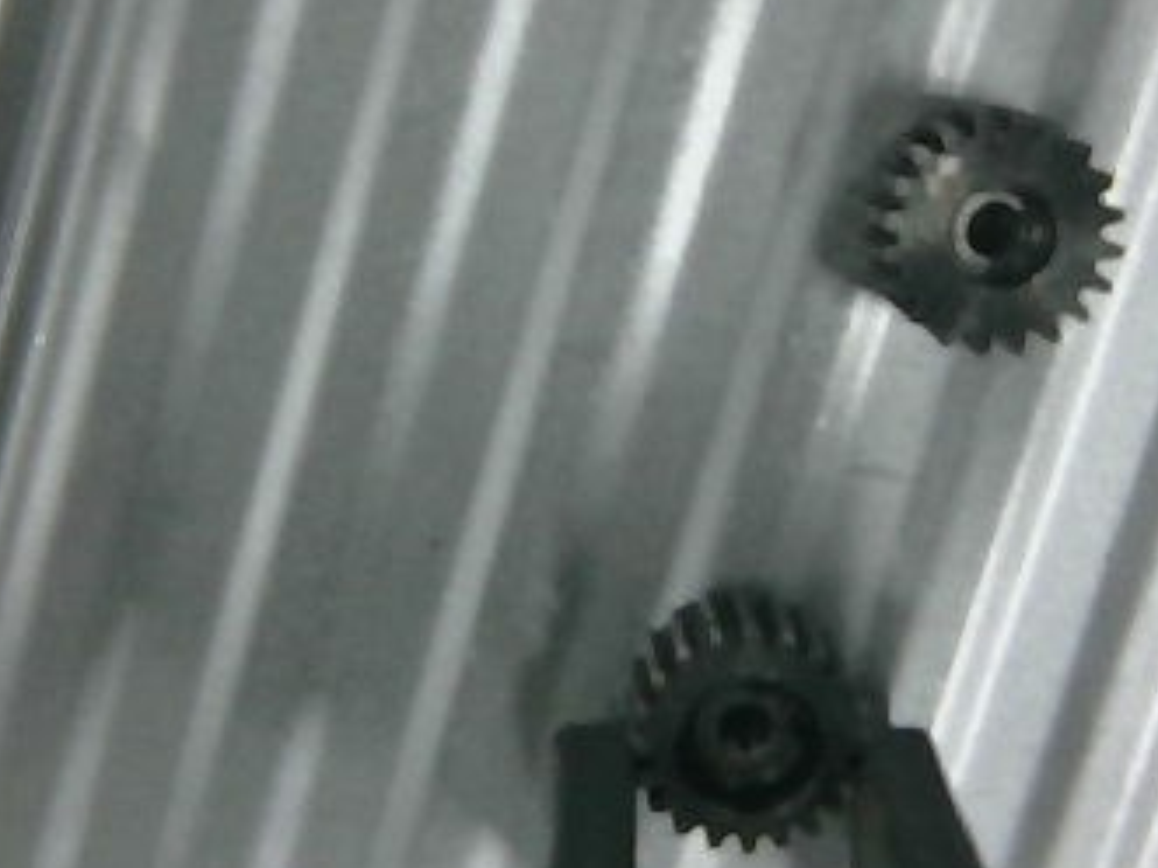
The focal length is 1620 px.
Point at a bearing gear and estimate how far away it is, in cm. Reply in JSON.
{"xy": [984, 208], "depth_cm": 14.1}
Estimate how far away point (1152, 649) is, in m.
0.155
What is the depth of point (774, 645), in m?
0.149
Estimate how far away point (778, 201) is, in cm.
14.9
